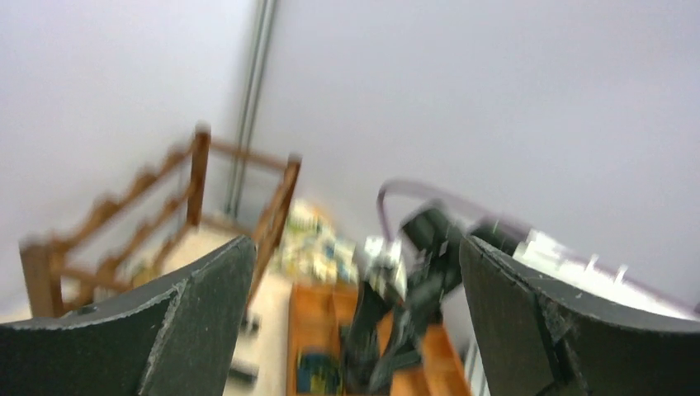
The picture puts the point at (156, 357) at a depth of 7.7 centimetres.
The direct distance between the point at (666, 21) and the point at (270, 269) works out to 86.6 centimetres.
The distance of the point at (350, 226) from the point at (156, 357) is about 82.7 centimetres.
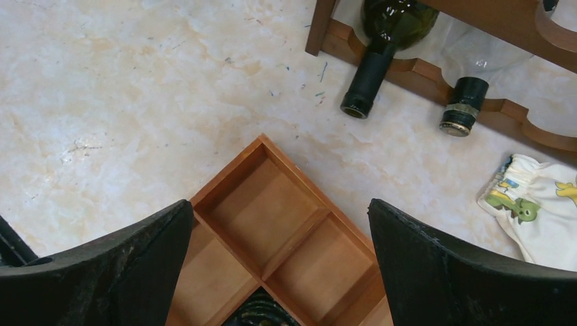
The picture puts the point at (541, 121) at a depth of 33.1 centimetres.
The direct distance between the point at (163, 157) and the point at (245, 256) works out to 12.8 centimetres.
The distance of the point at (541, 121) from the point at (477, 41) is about 14.0 centimetres.
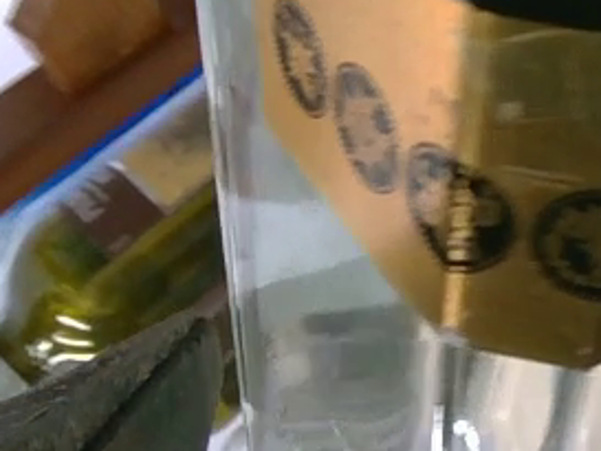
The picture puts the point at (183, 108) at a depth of 41.3 centimetres.
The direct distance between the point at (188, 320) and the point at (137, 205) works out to 25.7 centimetres.
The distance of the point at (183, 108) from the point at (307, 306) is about 31.9 centimetres.
